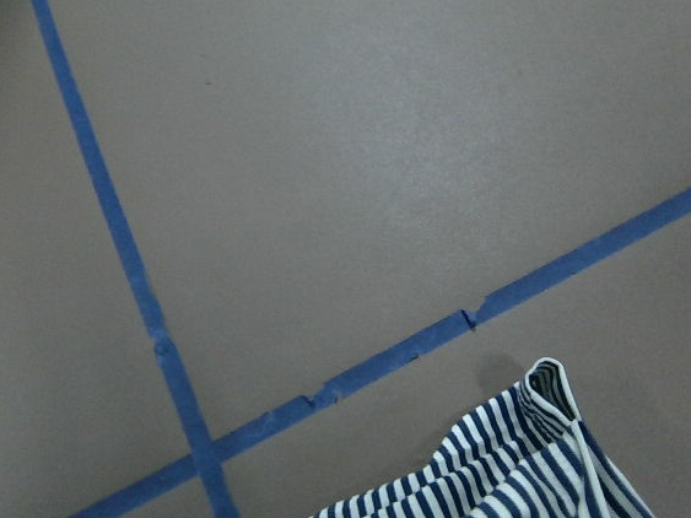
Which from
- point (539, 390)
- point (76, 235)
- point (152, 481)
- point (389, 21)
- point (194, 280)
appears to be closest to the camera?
point (539, 390)

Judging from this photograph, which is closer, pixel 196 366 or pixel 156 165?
pixel 196 366

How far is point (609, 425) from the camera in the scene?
217mm

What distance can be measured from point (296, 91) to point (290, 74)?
0.50 inches

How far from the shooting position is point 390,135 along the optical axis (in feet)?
0.940

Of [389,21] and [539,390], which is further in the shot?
[389,21]

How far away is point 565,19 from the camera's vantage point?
0.297m

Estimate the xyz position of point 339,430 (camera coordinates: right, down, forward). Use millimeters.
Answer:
(-3, 71, 233)

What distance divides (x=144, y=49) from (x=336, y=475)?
10.43 inches

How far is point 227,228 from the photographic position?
28.2cm

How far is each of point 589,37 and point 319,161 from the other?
15.3 centimetres

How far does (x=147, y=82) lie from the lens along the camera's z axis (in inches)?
12.94

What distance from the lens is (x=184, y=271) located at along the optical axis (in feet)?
0.906

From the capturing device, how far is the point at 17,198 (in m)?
0.311

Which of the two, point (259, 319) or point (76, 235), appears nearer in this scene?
point (259, 319)

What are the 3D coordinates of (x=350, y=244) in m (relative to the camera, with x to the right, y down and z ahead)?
(0.002, -0.007, 0.266)

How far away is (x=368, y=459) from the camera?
0.227m

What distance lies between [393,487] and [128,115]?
242 mm

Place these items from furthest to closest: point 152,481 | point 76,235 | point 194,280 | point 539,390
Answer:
point 76,235
point 194,280
point 152,481
point 539,390

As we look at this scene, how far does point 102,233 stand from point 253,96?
0.107m

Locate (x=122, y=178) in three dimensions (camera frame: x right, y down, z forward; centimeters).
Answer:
(-11.8, -4.3, 30.5)

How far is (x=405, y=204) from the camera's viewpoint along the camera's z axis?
27.0cm

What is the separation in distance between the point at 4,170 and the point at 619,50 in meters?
0.334
